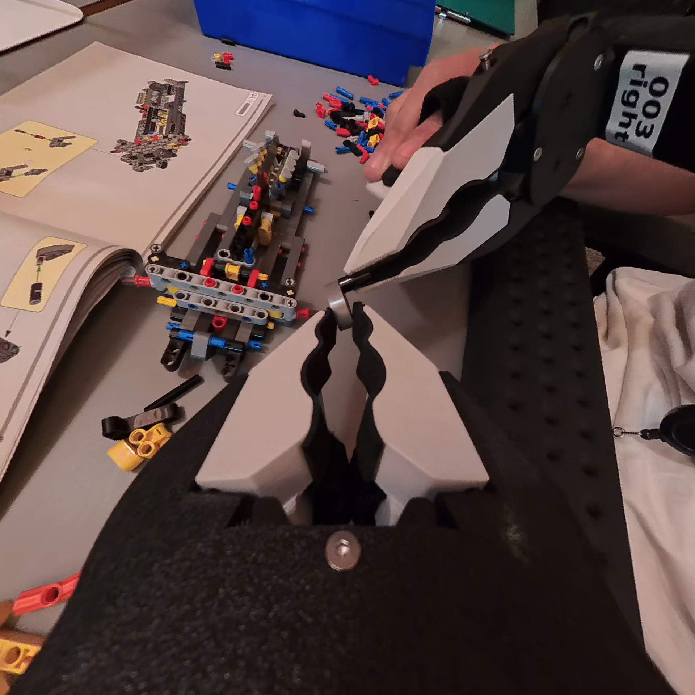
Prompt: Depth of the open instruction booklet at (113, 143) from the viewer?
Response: 24.6cm

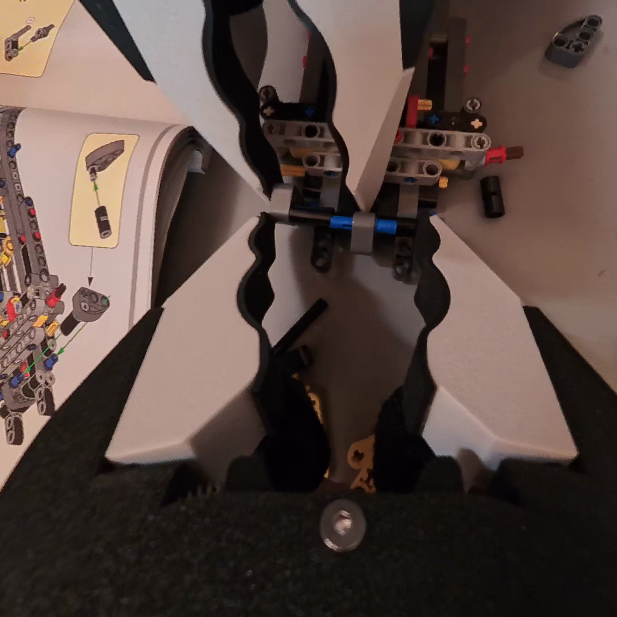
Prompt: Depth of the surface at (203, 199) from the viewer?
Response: 17.3cm

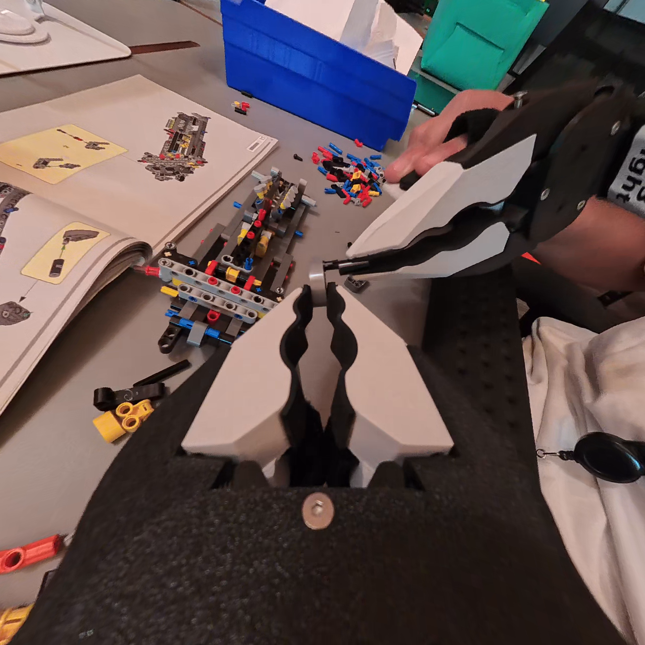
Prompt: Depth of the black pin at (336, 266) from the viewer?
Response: 14.4cm

